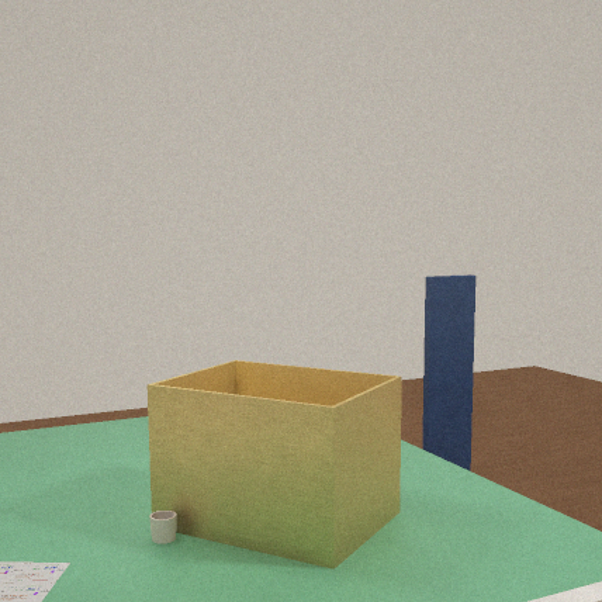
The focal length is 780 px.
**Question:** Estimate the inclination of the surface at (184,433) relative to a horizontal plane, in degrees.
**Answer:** 90

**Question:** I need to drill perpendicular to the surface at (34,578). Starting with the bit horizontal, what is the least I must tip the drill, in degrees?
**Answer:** 90

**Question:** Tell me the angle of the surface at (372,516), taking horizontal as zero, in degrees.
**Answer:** 90

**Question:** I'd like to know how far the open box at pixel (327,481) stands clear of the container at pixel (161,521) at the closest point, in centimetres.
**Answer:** 0.7

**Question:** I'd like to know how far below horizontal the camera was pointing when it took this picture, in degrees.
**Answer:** 6

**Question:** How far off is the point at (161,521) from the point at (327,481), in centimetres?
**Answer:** 22.6

